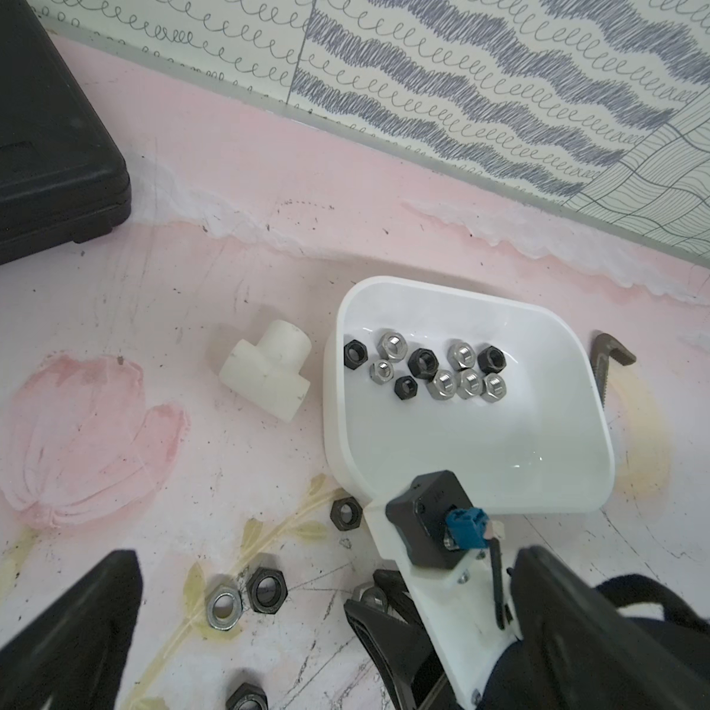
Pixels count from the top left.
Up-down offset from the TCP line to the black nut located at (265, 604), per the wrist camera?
Should be 16.5 cm down.
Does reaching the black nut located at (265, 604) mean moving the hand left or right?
Confirmed: left.
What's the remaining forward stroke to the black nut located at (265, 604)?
Approximately 9.6 cm.
